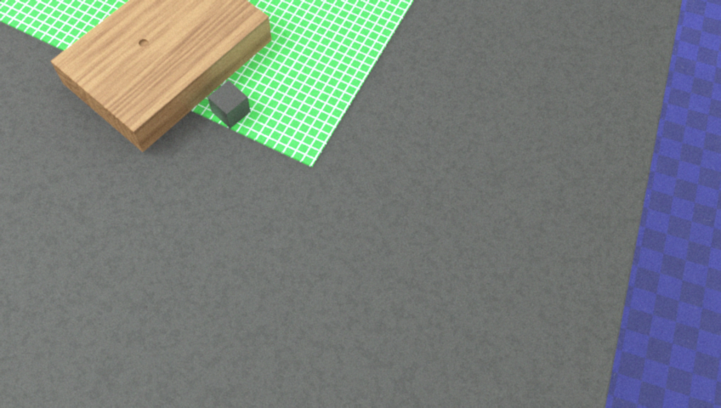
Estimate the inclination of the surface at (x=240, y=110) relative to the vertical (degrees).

0

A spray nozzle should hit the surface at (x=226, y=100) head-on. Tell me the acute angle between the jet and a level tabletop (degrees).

90

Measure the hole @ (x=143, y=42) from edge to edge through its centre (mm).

10

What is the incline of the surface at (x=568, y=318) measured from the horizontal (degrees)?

0

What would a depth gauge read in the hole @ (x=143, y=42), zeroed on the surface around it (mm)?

4

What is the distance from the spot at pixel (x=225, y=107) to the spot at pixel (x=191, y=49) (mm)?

70

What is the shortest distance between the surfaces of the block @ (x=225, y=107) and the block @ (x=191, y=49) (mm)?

17

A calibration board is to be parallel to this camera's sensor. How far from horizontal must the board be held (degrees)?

25

